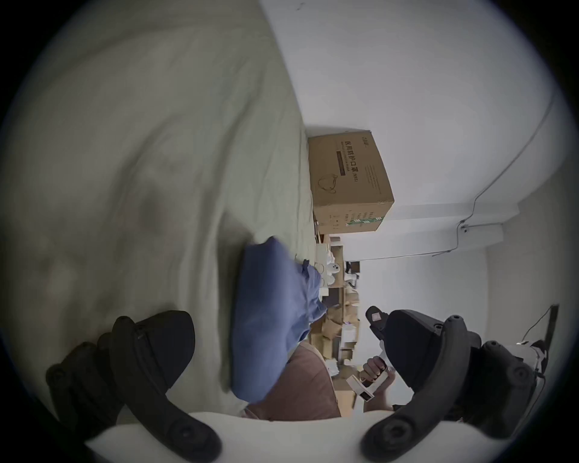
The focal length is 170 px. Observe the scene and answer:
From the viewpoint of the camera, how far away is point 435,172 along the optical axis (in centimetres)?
129.1

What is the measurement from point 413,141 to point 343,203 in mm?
899

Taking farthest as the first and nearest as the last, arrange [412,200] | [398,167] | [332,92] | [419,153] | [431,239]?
1. [431,239]
2. [412,200]
3. [398,167]
4. [419,153]
5. [332,92]

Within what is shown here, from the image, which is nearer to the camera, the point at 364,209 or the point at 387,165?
the point at 364,209

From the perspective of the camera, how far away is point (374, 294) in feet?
10.18

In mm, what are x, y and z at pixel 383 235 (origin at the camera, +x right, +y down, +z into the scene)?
(1964, 68, 3276)

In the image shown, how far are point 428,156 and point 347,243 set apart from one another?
7.788 feet

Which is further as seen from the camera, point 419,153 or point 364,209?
point 419,153

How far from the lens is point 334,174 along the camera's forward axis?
99.2 centimetres

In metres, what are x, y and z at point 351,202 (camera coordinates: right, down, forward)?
(0.344, -0.166, 0.915)

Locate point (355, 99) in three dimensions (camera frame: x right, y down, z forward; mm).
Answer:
(407, -824, 799)

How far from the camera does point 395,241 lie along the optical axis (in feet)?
10.45

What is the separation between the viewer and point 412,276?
9.971ft

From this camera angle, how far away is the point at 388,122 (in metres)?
0.92

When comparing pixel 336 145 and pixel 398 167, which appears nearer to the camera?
pixel 336 145

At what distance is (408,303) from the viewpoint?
9.480 ft

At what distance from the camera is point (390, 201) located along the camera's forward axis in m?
0.87

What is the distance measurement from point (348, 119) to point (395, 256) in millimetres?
3095

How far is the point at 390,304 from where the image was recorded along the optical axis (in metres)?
2.97

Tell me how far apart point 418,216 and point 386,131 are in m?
2.02

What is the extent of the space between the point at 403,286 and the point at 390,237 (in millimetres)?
1108

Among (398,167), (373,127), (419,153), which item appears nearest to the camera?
(373,127)

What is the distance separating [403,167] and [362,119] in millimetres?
730
